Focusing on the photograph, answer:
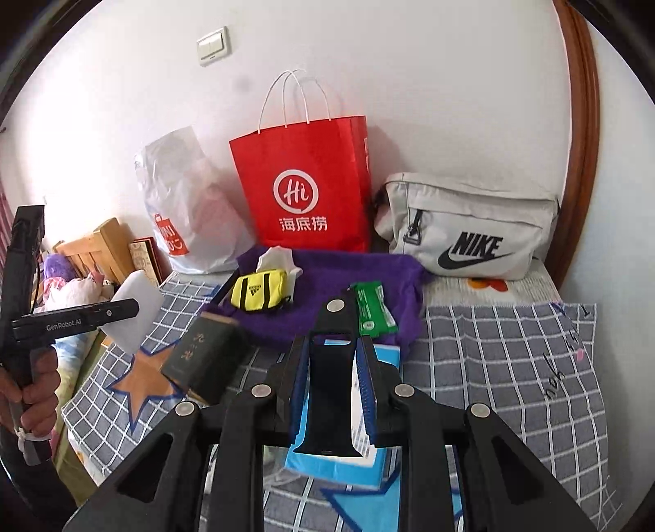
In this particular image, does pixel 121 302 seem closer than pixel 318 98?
Yes

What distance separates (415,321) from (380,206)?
250 mm

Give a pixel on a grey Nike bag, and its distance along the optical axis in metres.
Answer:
[467, 225], 0.368 metres

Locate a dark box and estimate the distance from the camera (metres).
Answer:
(205, 360), 0.281 metres

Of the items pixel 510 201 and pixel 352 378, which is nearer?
pixel 352 378

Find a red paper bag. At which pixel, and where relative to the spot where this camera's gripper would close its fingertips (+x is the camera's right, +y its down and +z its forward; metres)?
(307, 184), offset (-0.044, -0.196, 0.280)

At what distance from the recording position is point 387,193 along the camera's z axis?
1.353 feet

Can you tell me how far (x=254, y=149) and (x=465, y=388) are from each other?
488mm

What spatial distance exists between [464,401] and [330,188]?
0.374m

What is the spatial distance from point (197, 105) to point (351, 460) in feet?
2.357

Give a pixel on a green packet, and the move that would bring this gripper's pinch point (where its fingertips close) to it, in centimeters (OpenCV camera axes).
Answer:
[373, 309], offset (6.1, 1.1, 25.2)

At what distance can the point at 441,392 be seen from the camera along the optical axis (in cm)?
27.0

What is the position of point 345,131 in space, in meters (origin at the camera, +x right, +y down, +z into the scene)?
(0.019, -0.224, 0.339)

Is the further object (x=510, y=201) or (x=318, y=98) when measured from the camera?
(x=318, y=98)

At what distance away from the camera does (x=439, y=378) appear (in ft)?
0.937

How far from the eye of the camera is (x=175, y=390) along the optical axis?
0.307 meters

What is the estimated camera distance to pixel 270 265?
43.4 centimetres

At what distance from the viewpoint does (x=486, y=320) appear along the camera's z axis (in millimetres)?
342

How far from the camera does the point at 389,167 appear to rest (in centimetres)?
47.2

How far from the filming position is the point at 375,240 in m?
0.505

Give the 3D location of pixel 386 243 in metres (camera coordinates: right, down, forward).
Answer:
(0.111, -0.071, 0.507)

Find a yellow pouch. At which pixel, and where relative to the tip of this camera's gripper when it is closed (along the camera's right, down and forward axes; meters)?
(260, 293), offset (-0.120, -0.012, 0.278)

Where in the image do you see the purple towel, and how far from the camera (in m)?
[328,282], 0.454 m
